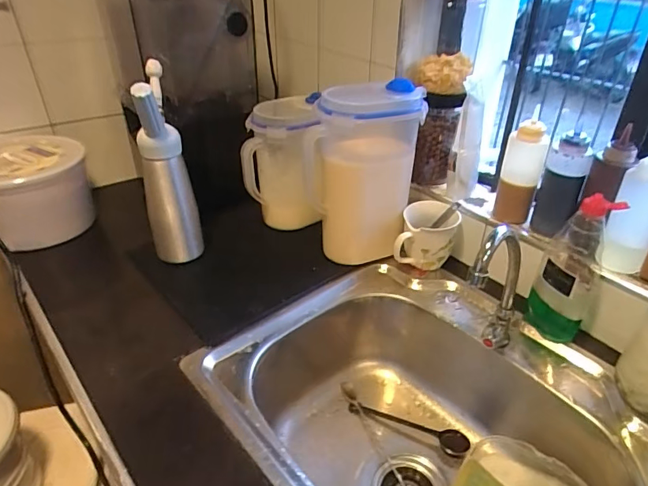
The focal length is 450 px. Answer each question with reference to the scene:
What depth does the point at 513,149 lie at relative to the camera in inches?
26.45

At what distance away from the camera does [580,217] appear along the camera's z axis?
575 millimetres

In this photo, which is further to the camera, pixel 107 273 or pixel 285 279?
pixel 107 273

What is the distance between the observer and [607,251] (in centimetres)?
60.6

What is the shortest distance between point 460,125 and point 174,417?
599 millimetres

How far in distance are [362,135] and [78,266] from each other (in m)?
0.582

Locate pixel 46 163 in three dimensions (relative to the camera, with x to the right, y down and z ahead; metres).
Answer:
(-0.465, -0.135, 0.801)

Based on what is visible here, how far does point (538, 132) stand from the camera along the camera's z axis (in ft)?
2.105

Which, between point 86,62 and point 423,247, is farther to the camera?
point 86,62

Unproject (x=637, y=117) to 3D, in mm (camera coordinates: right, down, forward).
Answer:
(430, -172, 589)

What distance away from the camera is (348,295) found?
0.760m

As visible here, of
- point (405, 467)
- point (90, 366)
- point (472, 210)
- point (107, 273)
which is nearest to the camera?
point (90, 366)

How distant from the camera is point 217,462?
50.5cm

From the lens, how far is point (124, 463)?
1.648 feet

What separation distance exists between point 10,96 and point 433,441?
0.946 m

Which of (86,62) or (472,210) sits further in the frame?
(86,62)

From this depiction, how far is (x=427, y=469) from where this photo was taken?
2.226ft

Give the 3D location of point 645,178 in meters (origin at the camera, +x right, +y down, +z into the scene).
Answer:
(0.417, -0.083, 0.554)

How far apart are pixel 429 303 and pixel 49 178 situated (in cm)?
66.9

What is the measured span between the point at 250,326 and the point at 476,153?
0.458 metres

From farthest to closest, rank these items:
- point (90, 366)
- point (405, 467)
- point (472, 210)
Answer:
point (472, 210)
point (405, 467)
point (90, 366)

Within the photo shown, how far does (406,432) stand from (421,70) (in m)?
0.601

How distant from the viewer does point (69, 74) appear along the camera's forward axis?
0.887 meters
